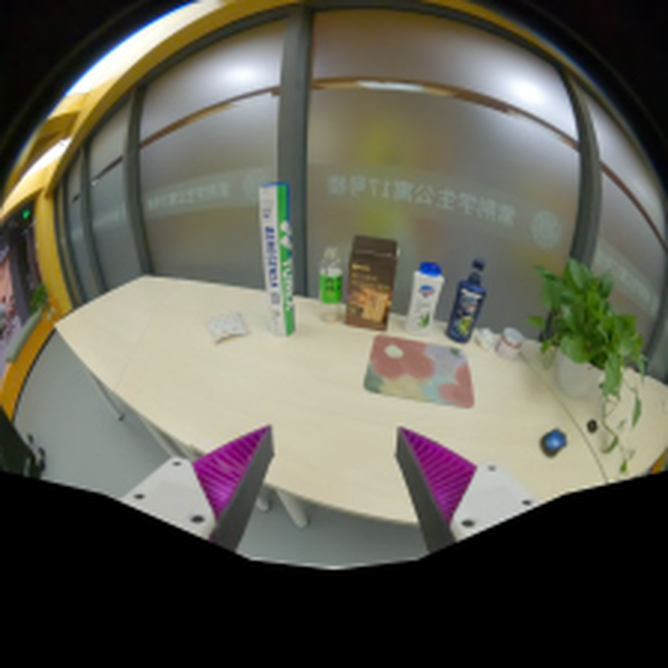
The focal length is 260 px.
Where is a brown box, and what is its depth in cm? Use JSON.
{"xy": [371, 281], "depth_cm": 64.0}
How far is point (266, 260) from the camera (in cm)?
56.6
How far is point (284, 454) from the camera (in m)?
0.415
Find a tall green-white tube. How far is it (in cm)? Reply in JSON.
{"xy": [281, 257], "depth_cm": 56.2}
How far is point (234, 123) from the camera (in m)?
0.631
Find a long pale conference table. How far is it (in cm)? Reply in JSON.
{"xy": [210, 365], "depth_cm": 59.0}
